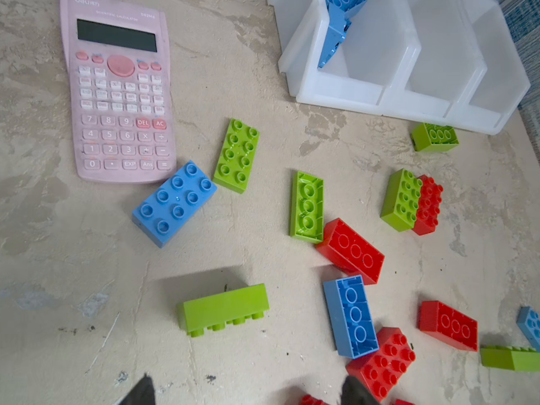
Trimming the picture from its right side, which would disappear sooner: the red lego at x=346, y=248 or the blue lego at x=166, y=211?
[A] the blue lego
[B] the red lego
[B] the red lego
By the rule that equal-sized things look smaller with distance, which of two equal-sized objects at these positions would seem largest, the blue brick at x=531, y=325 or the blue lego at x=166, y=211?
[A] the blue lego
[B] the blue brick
[A] the blue lego
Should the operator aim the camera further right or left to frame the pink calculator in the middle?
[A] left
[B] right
[A] left
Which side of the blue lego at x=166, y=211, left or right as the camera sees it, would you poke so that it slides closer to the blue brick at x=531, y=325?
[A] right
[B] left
[B] left
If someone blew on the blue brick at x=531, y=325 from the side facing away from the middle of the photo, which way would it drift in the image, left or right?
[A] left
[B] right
[A] left
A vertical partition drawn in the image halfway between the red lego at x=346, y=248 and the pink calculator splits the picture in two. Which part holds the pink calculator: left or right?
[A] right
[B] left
[B] left
